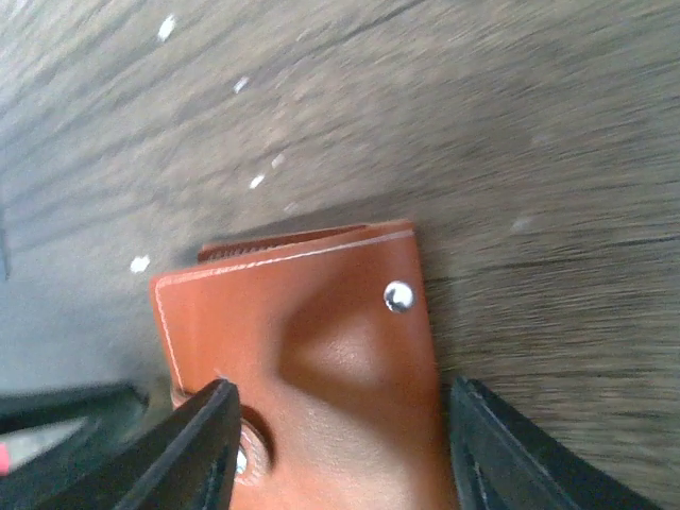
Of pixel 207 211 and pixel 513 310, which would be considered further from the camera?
pixel 207 211

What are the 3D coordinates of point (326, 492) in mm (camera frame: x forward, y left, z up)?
(103, 3, -60)

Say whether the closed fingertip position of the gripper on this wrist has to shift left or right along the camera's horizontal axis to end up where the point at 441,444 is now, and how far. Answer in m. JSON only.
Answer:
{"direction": "right", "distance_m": 0.022}

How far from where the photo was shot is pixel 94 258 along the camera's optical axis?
0.526ft

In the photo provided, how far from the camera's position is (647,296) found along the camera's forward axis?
78 millimetres

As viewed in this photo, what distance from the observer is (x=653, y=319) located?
78 mm

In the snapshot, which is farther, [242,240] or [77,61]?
[77,61]

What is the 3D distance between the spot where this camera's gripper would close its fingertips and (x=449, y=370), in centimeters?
2.6

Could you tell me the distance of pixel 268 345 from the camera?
10.4 centimetres

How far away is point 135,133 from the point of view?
140 mm

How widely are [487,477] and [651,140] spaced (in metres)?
0.069

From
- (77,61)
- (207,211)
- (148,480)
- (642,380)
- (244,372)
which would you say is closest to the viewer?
(148,480)

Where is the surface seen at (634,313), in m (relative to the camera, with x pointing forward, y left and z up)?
(0.080, -0.058, -0.011)

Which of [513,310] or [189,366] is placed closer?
[513,310]

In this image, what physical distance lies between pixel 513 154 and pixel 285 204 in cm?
5.9

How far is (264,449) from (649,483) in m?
0.085

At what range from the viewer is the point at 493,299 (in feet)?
0.301

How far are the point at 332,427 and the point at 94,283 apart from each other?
4.65 inches

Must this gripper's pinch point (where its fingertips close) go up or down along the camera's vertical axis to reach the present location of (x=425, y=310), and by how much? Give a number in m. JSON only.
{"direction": "up", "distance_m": 0.022}

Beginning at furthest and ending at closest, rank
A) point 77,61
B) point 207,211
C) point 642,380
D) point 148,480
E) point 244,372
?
point 77,61, point 207,211, point 244,372, point 642,380, point 148,480

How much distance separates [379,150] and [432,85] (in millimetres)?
19

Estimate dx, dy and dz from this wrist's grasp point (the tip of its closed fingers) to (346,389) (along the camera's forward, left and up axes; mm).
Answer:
(0, 0, 4)

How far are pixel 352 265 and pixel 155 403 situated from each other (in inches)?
4.29

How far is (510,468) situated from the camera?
0.066 m

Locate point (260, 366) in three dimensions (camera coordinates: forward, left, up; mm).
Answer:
(105, 20, -28)

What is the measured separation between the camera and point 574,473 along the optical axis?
0.056 metres

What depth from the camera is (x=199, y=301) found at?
4.46 inches
